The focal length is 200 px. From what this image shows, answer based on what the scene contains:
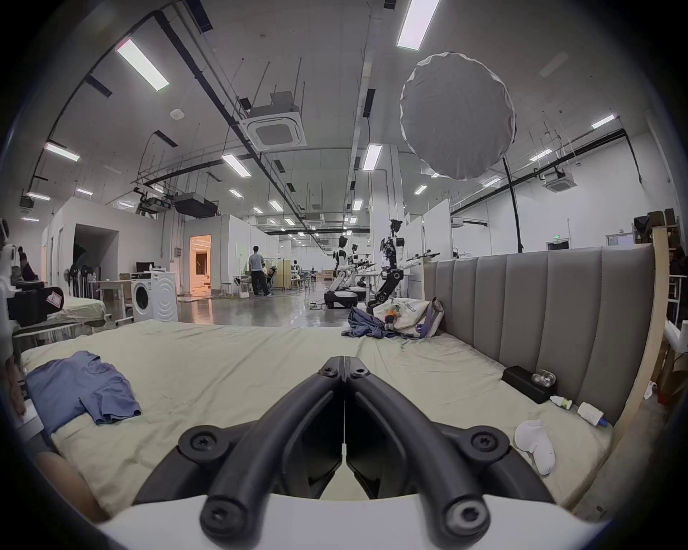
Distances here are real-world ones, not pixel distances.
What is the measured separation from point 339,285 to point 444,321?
371.3cm

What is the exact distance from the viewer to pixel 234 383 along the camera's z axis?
0.475 meters

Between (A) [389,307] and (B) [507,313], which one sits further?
(A) [389,307]

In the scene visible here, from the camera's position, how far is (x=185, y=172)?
402.5cm

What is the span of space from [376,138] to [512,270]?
6793 mm

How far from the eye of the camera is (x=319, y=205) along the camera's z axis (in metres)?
8.155

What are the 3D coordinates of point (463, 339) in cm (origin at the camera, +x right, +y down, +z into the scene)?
(49.0, 26.3, 72.1)

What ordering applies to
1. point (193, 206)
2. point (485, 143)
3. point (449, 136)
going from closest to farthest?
point (485, 143) → point (449, 136) → point (193, 206)

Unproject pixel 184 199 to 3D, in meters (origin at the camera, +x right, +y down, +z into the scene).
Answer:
(-5.312, -2.508, 5.117)

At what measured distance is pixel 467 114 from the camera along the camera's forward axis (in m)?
0.767

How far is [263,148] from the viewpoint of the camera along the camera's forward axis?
132.35 inches

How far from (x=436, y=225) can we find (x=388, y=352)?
8.982 ft

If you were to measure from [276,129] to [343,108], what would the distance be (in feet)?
8.855

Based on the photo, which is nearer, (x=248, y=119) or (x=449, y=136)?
(x=449, y=136)

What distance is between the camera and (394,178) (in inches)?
244.98

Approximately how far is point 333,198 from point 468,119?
783.2cm

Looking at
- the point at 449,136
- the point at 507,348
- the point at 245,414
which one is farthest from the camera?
the point at 449,136

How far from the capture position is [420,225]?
3.595 m

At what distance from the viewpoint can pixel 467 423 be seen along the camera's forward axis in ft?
0.946

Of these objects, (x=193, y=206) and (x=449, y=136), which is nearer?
(x=449, y=136)

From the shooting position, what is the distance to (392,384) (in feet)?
1.609

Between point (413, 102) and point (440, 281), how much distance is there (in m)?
1.185

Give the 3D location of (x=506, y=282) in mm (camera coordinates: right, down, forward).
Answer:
(500, 22, 499)
